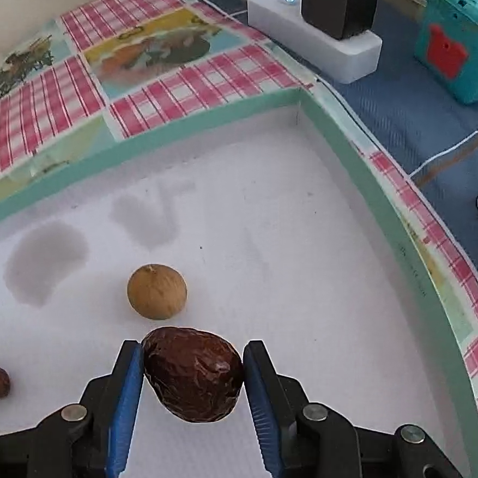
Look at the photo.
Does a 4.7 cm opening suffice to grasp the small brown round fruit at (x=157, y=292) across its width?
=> yes
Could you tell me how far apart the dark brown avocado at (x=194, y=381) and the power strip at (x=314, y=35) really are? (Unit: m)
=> approximately 0.231 m
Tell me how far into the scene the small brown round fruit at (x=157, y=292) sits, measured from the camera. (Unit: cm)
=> approximately 14.1 cm
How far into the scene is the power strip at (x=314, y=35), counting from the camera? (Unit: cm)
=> approximately 18.3 cm
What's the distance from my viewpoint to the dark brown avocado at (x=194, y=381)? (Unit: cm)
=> approximately 10.5 cm
